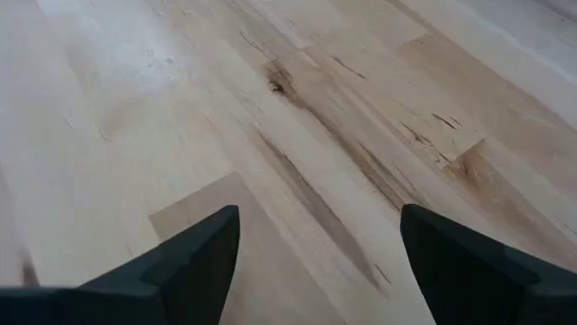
Query: What's the as-the-crow-flies distance from point [117, 213] to point [158, 31], in inches? Tell me briefly.
Result: The distance from point [117, 213] to point [158, 31] is 5in.
Query: Distance of point [66, 149] from camera < 3in? (yes/no)
Result: no
Query: Does point [117, 213] lie farther from the camera than point [72, 34]? (yes/no)
Result: no
Query: I'm trying to figure out if point [40, 263] or point [158, 31] is closer to the camera. Which? Tell me briefly.
Result: Between point [40, 263] and point [158, 31], the lens is nearest to point [40, 263].
Query: Using depth, how far is point [66, 149] from point [72, 34], in inches? Tell me briefly.
Result: The distance separating point [66, 149] and point [72, 34] is roughly 4in.
Query: From this vantage point, how far off is point [249, 162], in inches? Tell me briefly.
Result: Point [249, 162] sits 6in from the camera.
